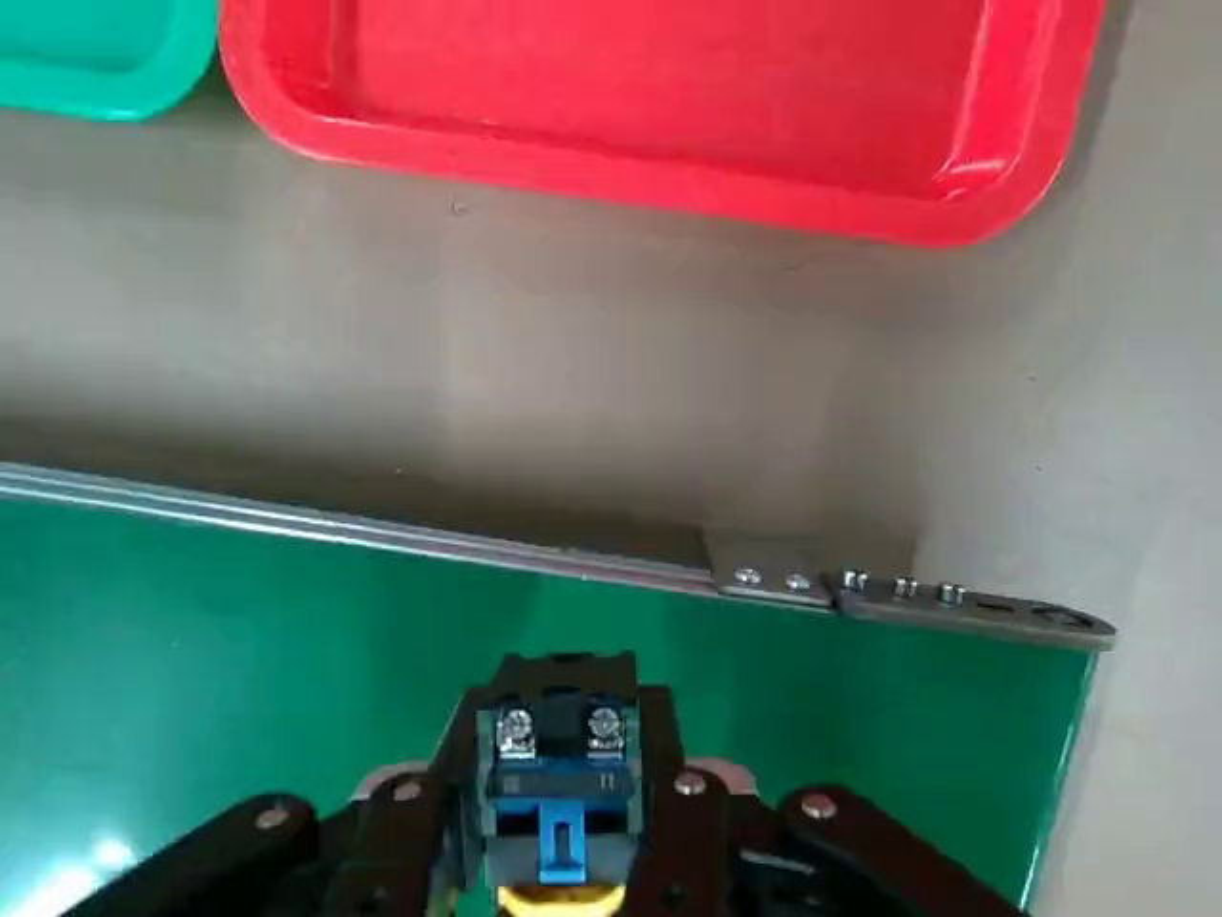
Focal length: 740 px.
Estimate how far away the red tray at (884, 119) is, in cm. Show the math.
Physical span ~ 25.0 cm
Edges: (258, 122), (1074, 122)
Span in the image = 1074 - 258 = 816 px
Depth = focal length * physical span / span in the image = 740 * 25.0 / 816 = 22.7 cm
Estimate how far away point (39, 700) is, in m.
0.23
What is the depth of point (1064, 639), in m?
0.21
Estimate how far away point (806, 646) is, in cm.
21.0
